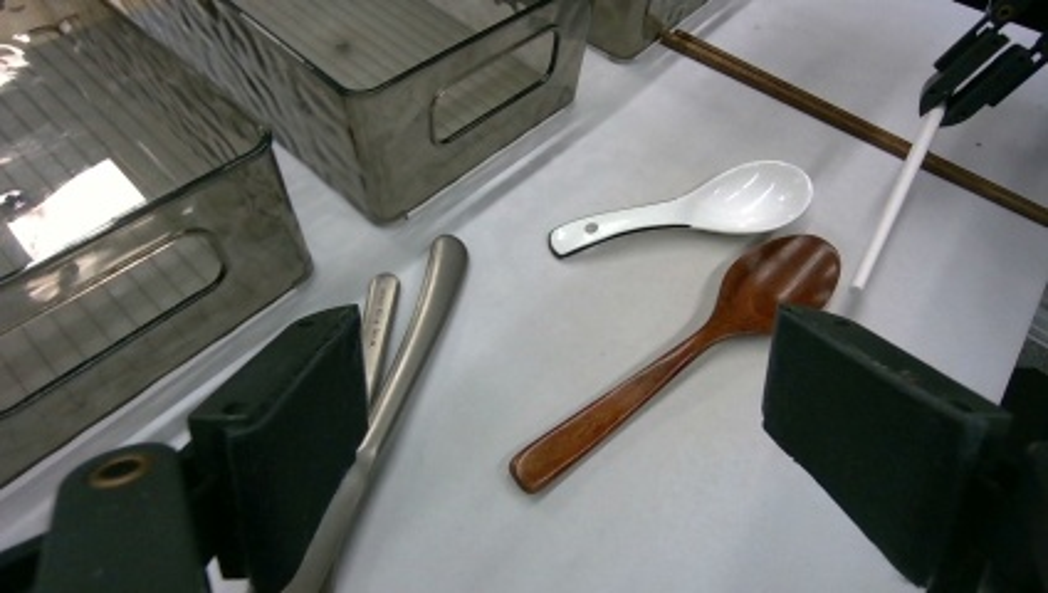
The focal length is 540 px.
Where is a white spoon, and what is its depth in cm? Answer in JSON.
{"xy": [755, 198], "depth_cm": 27.0}
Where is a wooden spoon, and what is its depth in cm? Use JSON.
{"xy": [787, 273], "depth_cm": 24.0}
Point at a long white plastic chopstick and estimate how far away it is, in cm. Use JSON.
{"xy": [933, 117], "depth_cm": 26.1}
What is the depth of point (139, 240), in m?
0.162
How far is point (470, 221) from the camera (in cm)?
26.6
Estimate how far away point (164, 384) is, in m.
0.208
